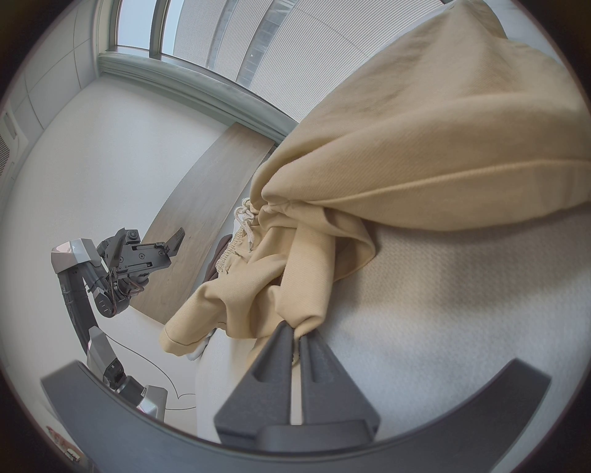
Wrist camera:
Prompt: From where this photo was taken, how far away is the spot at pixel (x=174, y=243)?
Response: It's about 24.3 centimetres away.

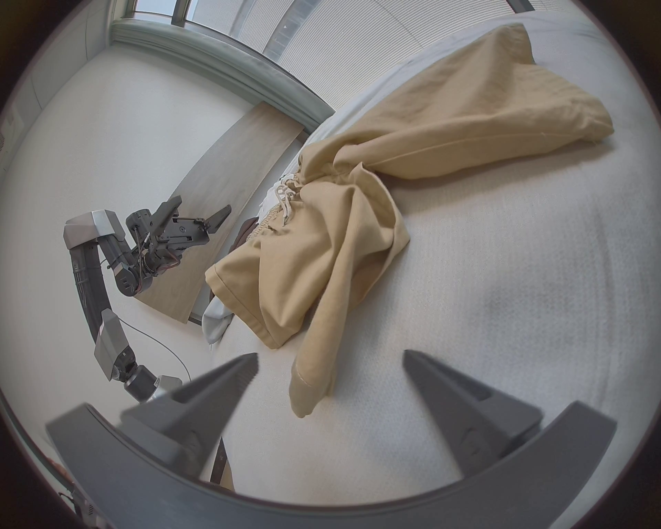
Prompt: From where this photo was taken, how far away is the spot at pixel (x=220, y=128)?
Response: It's about 88.0 centimetres away.

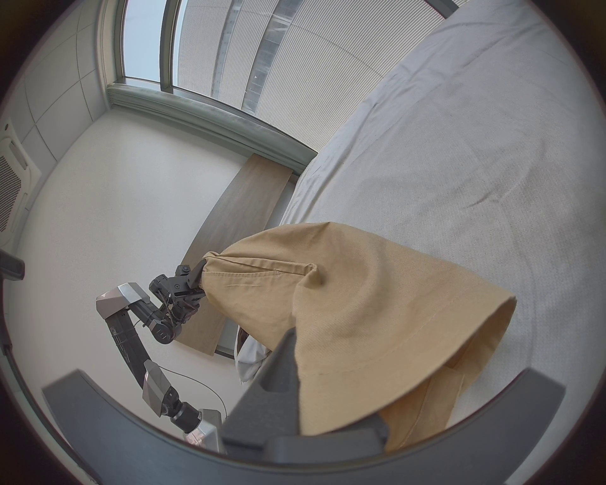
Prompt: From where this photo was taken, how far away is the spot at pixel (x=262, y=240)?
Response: It's about 27.6 centimetres away.

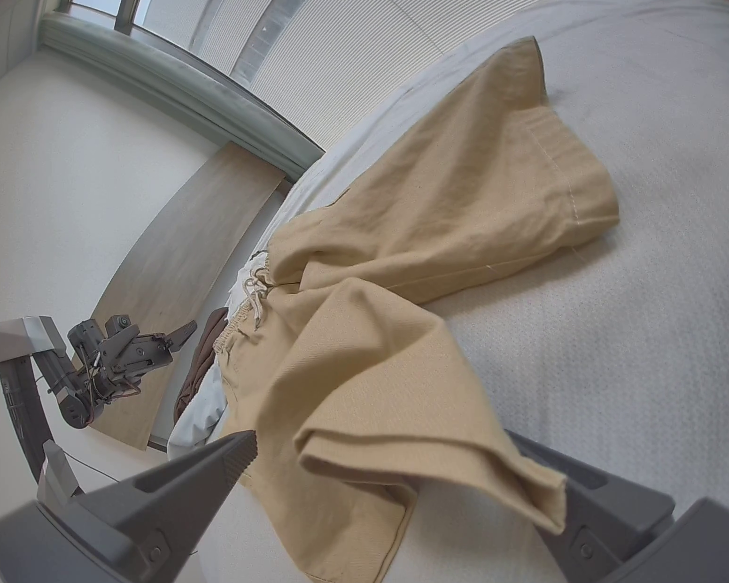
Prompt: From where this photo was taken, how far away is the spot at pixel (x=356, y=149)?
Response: It's about 54.2 centimetres away.

